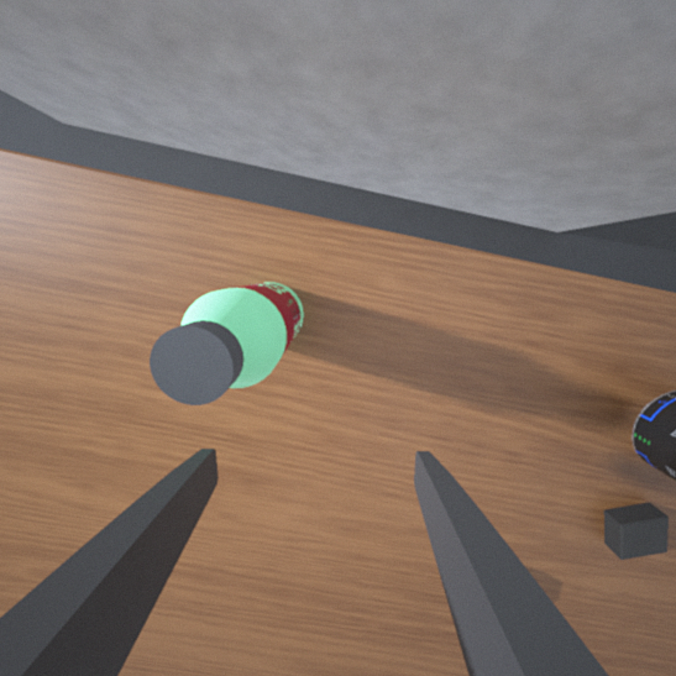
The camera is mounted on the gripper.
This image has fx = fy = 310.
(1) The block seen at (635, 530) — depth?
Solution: Maybe 268 mm.
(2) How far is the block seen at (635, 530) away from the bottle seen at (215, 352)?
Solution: Best guess: 379 mm.
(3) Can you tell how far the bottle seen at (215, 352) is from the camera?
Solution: The camera is 111 mm from the bottle seen at (215, 352).
